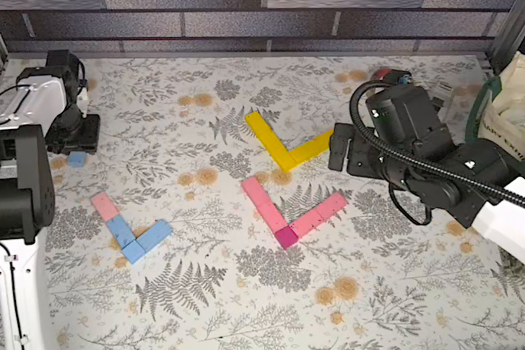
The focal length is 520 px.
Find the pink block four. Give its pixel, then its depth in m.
(103, 203), 0.986 m
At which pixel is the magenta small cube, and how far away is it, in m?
(287, 236), 0.943 m
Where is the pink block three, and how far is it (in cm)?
(271, 212), 97.2 cm
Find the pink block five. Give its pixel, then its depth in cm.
(257, 194), 100.2 cm
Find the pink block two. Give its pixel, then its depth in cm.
(307, 222), 95.8 cm
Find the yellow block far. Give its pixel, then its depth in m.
(261, 128), 1.102 m
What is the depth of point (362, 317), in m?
0.86
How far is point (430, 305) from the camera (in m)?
0.87
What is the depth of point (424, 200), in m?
0.56
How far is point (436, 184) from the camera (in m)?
0.53
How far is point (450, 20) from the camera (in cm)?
120.8
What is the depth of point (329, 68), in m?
1.22
